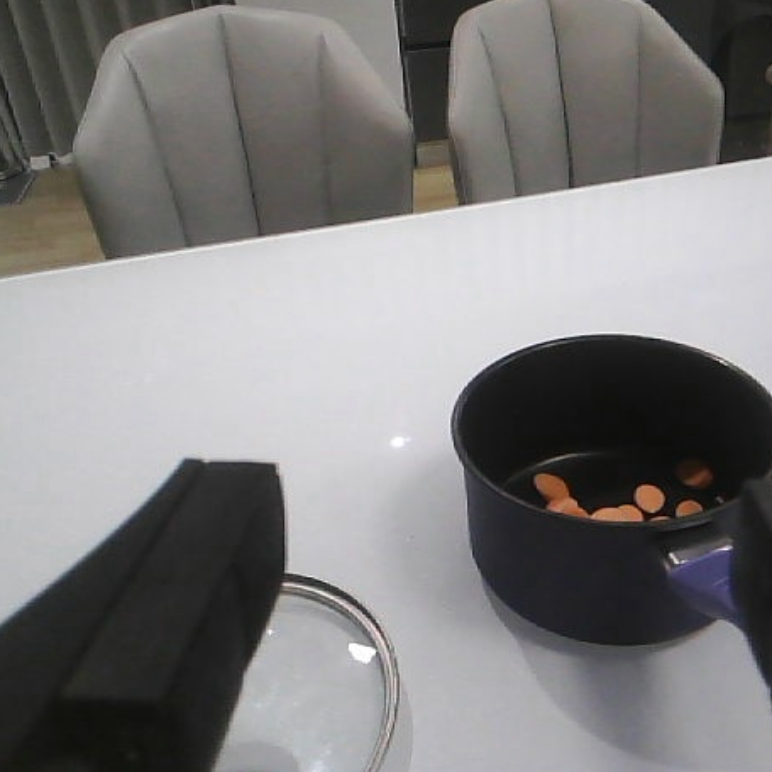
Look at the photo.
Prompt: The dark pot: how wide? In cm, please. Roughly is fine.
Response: 15 centimetres

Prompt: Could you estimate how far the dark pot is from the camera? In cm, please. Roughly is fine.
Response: 52 centimetres

